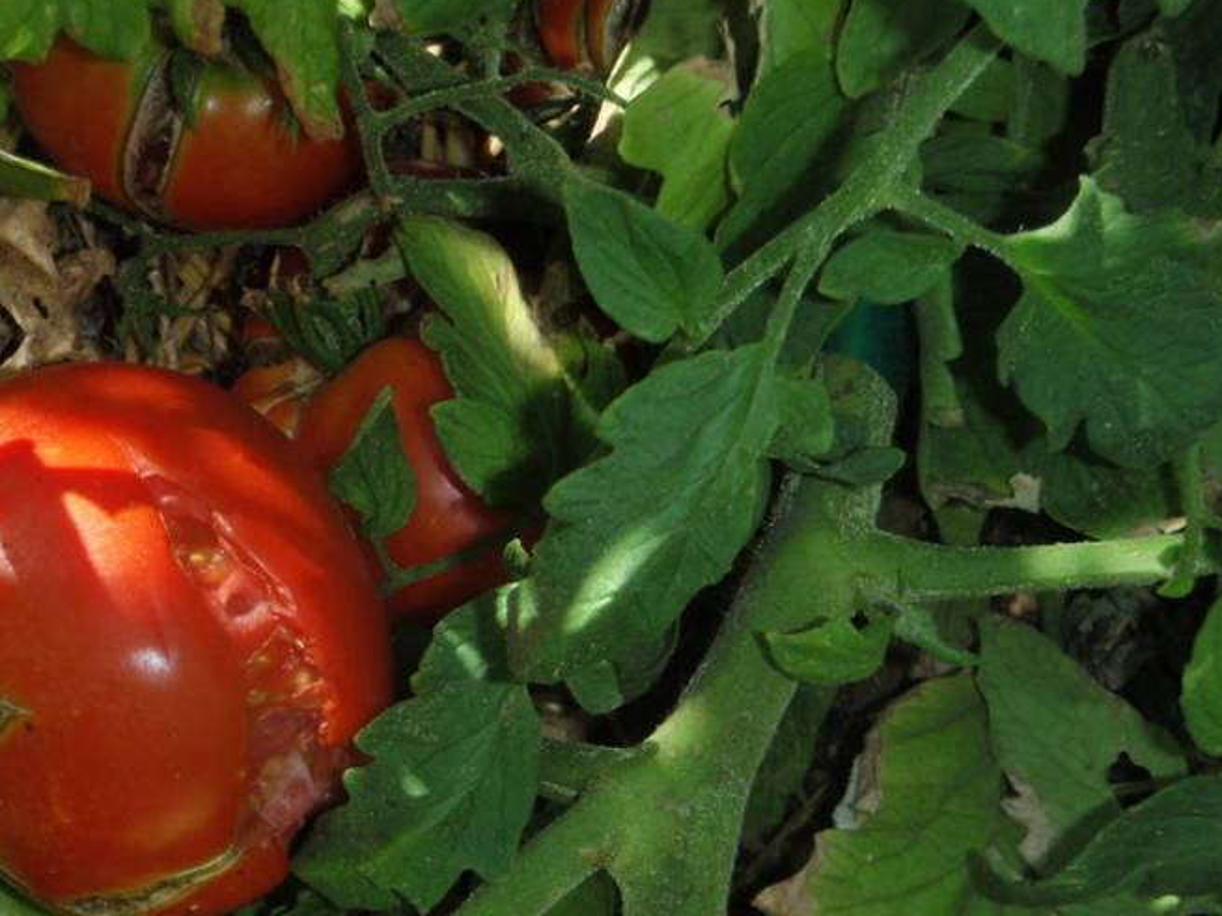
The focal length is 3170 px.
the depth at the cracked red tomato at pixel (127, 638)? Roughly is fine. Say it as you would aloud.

forty-eight centimetres

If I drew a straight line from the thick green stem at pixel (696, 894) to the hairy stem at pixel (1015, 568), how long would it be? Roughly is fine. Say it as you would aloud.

eight centimetres

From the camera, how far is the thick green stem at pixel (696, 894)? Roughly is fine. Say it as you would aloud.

fifty-three centimetres

